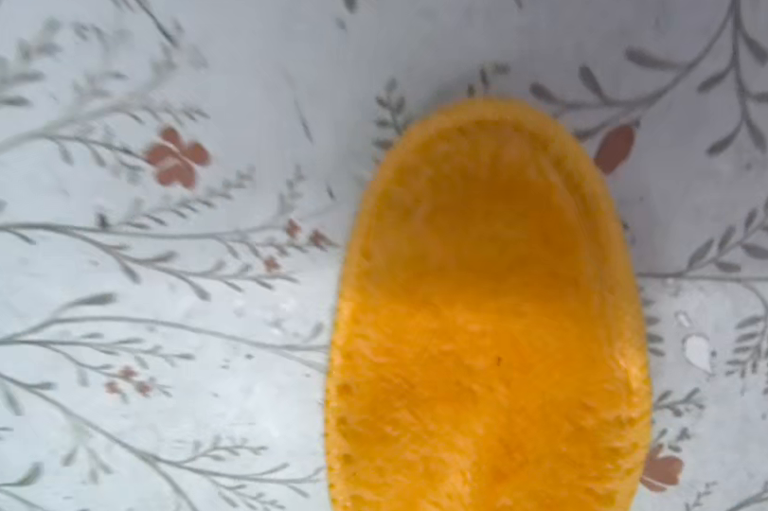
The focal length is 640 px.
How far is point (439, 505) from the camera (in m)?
0.160
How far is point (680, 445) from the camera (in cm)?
16.7
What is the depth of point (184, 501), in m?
0.181
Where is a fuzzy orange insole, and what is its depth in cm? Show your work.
Pixel: (487, 381)
Edge pixels: (331, 495), (633, 495)
Size in the image = 633 − 331 = 302 px
Physical size ≈ 7.3 cm
Distance = focal length × physical size ÷ size in the image = 640 × 7.3 ÷ 302 = 15.5 cm
